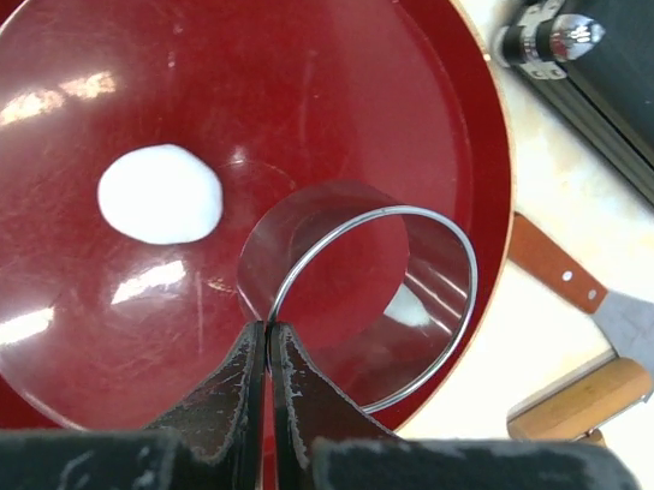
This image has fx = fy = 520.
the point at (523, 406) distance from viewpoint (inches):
15.3
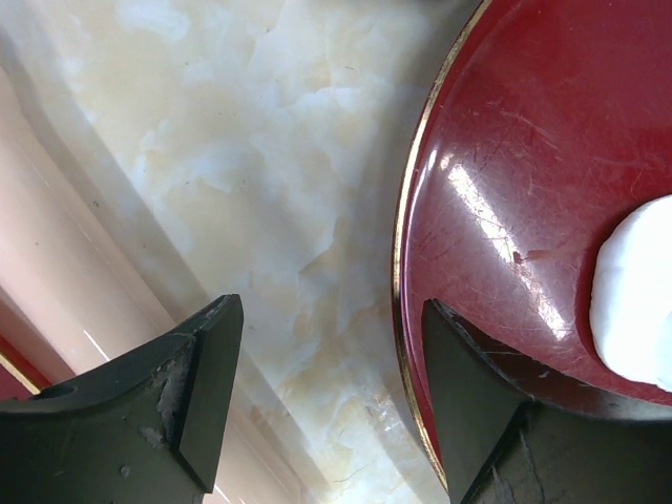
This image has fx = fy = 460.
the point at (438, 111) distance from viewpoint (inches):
6.6
